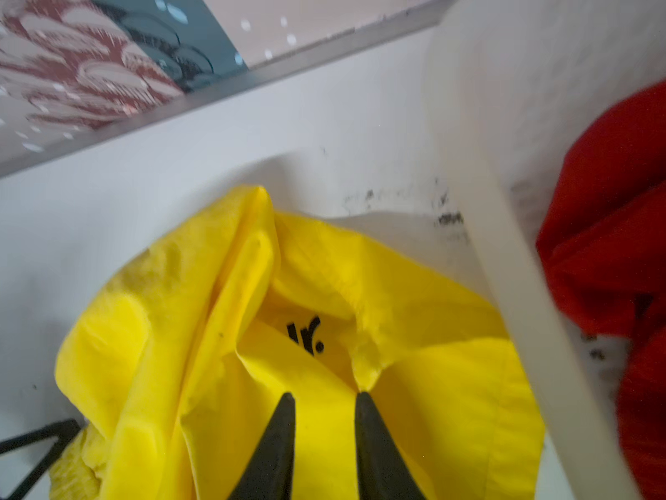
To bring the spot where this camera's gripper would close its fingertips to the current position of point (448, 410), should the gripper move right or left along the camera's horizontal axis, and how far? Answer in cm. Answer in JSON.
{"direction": "right", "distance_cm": 7.2}

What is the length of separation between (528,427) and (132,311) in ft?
0.78

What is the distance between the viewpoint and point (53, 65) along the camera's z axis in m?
0.28

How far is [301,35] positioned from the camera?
263 millimetres

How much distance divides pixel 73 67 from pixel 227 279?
0.30m

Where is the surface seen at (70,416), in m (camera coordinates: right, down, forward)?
(-0.267, 0.158, 0.279)

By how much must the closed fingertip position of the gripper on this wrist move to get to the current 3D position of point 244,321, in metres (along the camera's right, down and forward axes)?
(-0.050, -0.008, 0.076)

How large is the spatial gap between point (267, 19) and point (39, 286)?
1.244 feet

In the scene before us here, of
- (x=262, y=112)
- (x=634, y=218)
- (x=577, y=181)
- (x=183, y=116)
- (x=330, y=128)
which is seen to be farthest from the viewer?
(x=183, y=116)

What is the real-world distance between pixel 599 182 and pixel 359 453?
15.0cm

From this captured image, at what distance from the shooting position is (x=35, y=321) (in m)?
0.32

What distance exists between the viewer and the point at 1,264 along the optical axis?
354 millimetres

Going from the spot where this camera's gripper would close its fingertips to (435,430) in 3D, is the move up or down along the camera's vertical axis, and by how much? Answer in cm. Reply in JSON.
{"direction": "down", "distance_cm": 5.2}

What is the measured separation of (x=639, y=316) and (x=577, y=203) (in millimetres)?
59

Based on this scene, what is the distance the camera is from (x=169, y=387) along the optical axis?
0.17 metres

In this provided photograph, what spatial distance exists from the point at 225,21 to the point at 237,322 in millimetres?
251

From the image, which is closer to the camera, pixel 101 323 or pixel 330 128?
pixel 101 323

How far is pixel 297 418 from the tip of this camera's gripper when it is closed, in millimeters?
75

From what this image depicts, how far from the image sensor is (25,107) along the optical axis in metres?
0.33

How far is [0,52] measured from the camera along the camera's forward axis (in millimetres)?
262

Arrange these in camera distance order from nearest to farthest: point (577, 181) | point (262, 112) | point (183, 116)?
point (577, 181)
point (262, 112)
point (183, 116)

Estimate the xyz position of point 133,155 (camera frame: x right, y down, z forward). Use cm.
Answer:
(-22.1, -9.8, 30.2)

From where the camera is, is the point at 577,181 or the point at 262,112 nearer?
the point at 577,181

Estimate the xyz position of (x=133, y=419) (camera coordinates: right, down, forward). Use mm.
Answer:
(-118, 94, 164)

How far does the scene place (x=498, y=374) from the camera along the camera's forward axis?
165 millimetres

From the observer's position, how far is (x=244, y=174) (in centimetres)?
25.1

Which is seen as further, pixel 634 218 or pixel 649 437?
pixel 649 437
